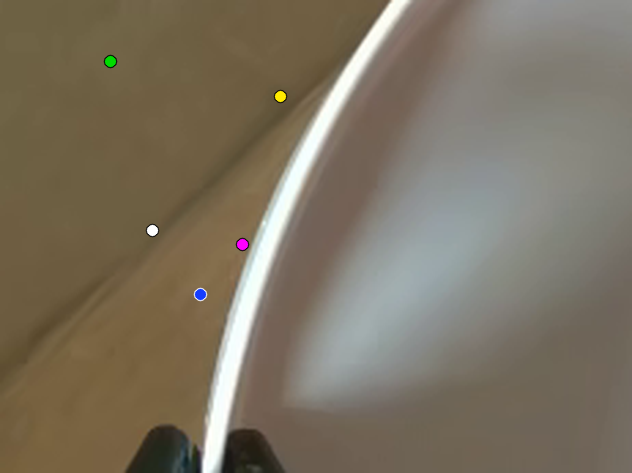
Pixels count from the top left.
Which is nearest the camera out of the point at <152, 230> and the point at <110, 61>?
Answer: the point at <110, 61>
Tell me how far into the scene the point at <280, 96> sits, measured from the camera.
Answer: 52.5 centimeters
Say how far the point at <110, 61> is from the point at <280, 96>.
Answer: 10.7 centimeters
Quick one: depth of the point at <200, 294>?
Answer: 50.2 centimeters
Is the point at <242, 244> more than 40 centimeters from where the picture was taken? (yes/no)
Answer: yes
